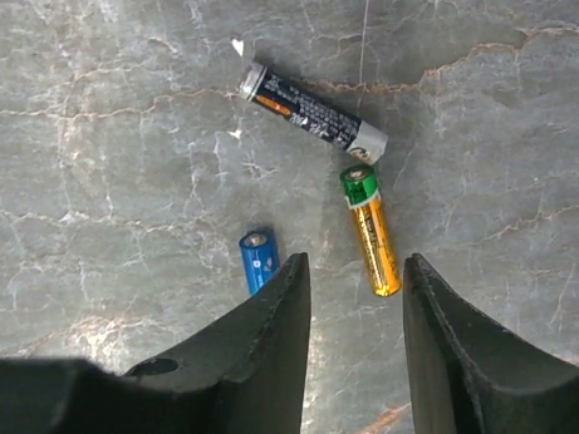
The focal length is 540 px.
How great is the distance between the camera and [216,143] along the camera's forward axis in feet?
0.512

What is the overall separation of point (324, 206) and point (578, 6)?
0.090 metres

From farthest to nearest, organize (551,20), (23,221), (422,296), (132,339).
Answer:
(132,339) > (23,221) > (551,20) > (422,296)

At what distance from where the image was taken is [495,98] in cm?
14.8

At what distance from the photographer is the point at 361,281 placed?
0.587 ft

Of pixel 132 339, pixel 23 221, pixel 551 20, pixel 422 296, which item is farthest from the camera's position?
pixel 132 339

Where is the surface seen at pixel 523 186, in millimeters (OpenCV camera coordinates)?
(73, -10, 161)

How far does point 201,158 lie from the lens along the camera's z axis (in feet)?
0.519

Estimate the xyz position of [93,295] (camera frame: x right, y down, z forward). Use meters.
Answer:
(-0.061, 0.025, 0.181)

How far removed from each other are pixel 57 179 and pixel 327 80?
0.266 feet

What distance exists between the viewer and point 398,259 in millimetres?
174

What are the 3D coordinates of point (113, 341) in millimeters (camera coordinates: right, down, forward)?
(-57, 41, 191)

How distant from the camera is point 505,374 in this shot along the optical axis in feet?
0.224

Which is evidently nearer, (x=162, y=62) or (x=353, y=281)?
(x=162, y=62)

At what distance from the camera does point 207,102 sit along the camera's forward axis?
0.492ft

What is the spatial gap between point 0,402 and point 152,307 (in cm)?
15.1

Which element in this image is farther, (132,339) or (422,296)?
(132,339)

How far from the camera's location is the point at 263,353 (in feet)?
0.274

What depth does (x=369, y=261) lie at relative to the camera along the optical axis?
166mm

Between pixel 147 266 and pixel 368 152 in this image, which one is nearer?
pixel 368 152

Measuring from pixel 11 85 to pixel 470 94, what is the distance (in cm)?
12.2

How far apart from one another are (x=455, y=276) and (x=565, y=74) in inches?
2.88
